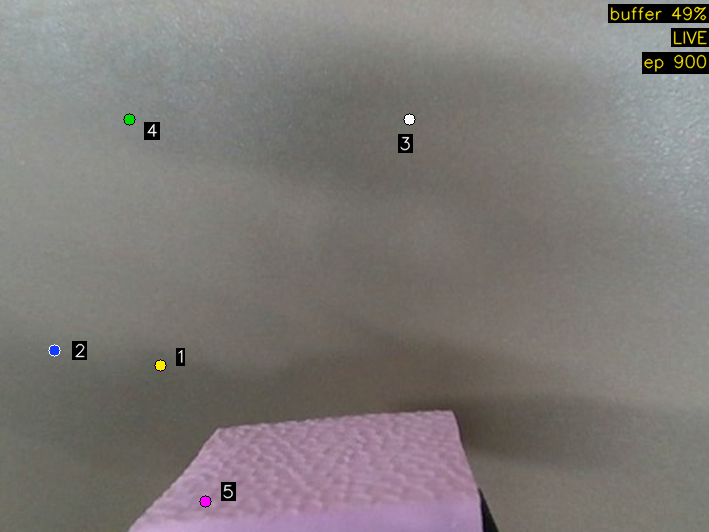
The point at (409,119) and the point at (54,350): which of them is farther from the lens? The point at (54,350).
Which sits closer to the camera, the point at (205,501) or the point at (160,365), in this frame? The point at (205,501).
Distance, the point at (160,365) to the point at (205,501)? 120 millimetres.
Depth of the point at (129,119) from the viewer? 218 millimetres.
